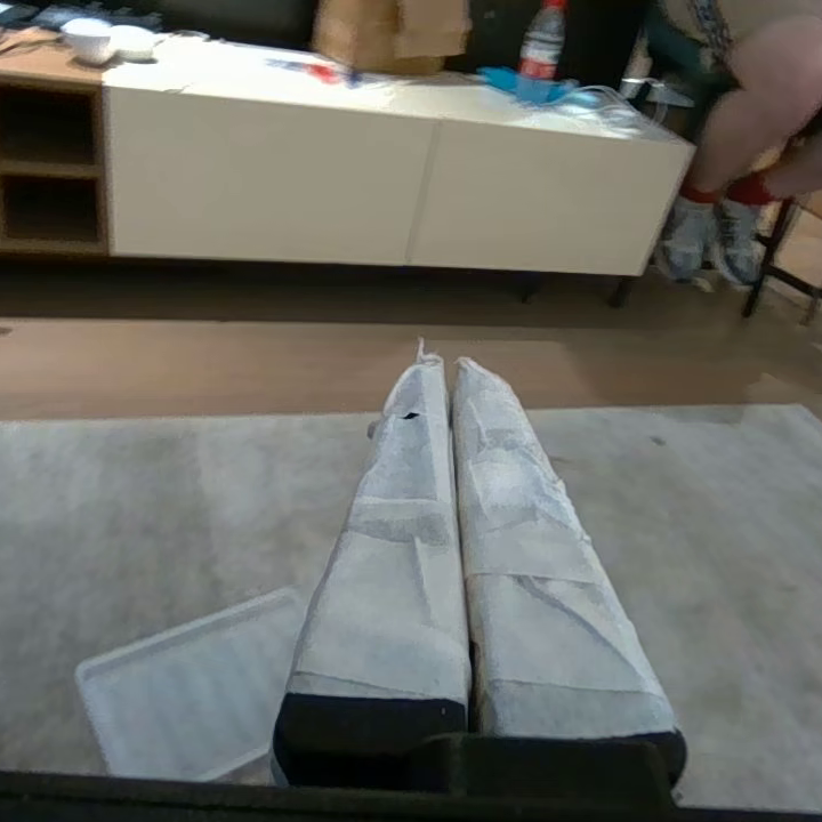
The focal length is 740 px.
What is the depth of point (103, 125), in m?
1.216
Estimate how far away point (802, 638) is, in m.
1.028
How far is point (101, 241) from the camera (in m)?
1.346
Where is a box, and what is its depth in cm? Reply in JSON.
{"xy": [383, 35], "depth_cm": 147.1}
